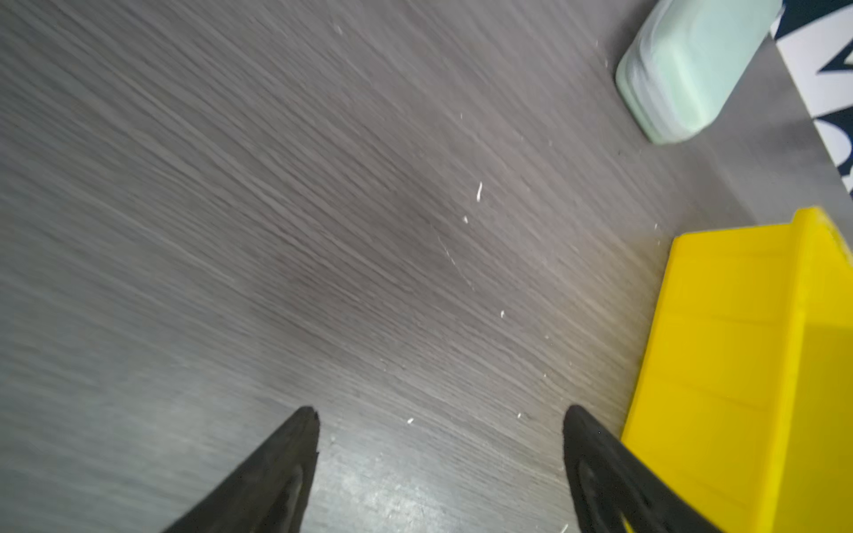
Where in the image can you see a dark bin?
The camera can't see the dark bin from here.
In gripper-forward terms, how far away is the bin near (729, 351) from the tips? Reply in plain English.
The forward distance from the fingertips along the gripper's axis to the bin near (729, 351) is 7.0 cm.
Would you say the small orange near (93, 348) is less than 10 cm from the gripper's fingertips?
There isn't a small orange in this view.
